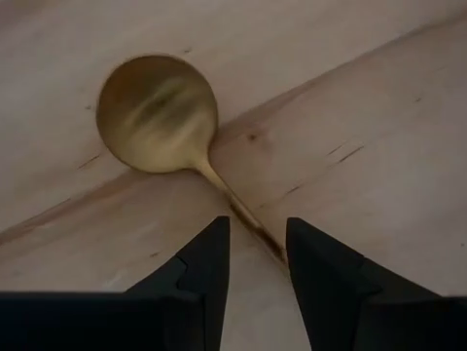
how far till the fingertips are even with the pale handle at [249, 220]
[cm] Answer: 0.7 centimetres from the fingertips.
